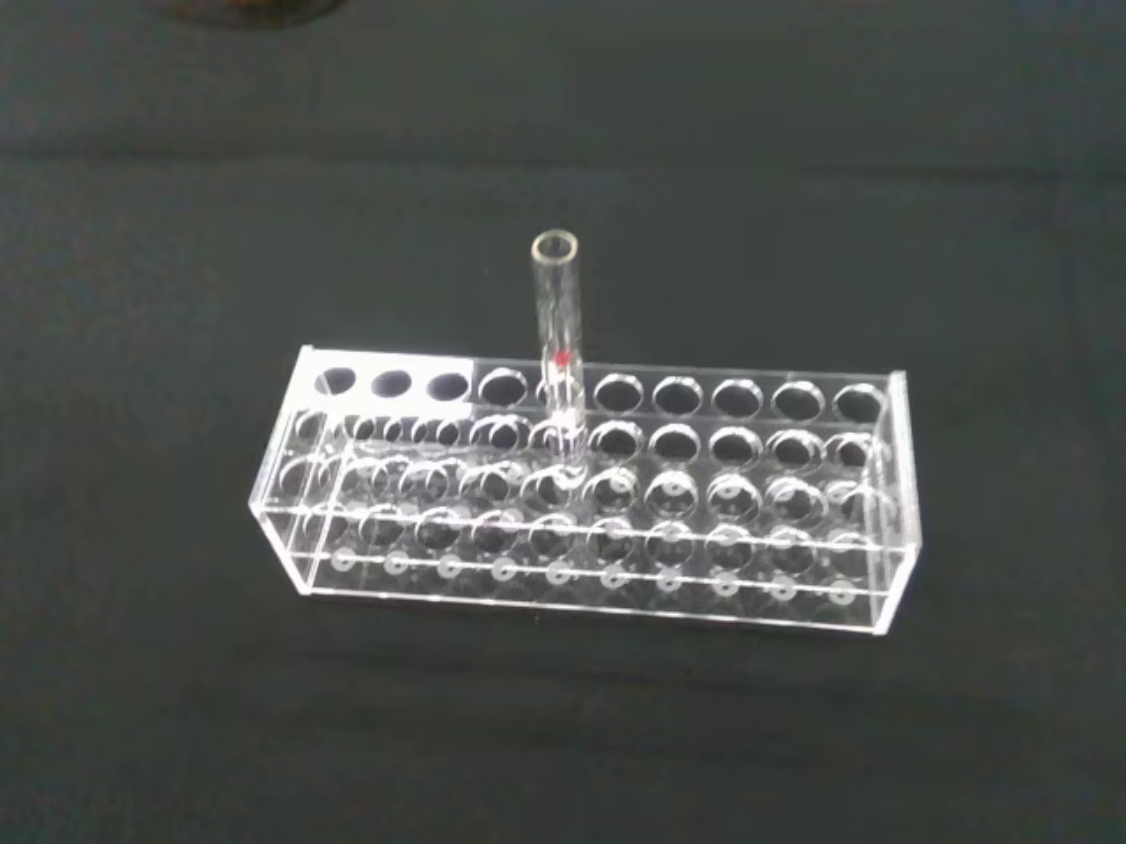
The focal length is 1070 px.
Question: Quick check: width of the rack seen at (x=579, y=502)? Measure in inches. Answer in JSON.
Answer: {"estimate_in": 4.1}

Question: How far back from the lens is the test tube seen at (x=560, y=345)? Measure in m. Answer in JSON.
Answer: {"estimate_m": 0.404}

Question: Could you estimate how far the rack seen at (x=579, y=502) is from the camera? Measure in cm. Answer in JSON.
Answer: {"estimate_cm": 42.8}

